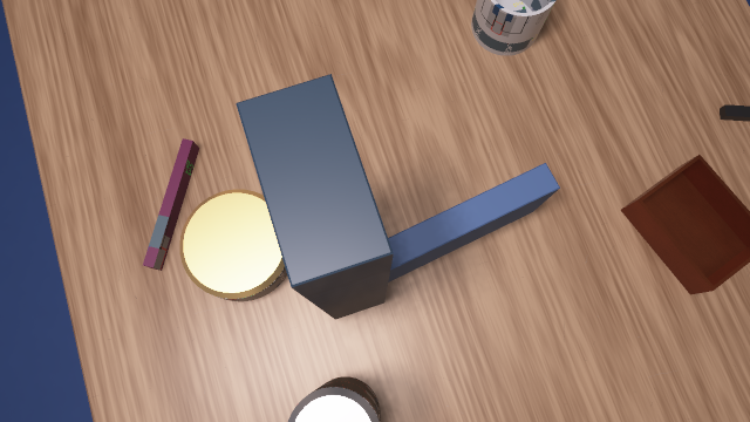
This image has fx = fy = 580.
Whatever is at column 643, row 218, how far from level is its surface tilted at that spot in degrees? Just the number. 89
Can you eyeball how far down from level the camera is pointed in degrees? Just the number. 77
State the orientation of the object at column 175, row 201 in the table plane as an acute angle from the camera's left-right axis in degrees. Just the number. 77
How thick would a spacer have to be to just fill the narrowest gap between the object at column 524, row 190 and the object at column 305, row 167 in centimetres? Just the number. 0.5
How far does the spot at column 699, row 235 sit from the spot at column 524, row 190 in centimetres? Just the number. 17.6
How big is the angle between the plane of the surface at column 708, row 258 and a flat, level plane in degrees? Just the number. 0
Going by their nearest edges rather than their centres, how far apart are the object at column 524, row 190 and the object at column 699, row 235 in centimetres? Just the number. 7.3
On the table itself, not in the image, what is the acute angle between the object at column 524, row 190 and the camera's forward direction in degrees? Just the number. 65
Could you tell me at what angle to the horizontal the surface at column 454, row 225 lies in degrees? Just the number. 0
